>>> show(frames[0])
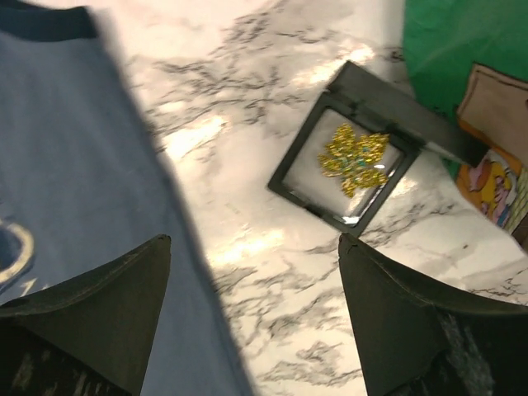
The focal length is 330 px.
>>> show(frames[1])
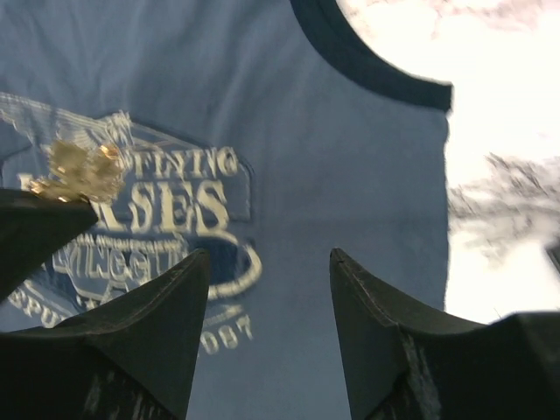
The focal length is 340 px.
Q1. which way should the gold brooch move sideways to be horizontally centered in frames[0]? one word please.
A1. Left

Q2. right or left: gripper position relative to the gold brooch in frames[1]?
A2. Right

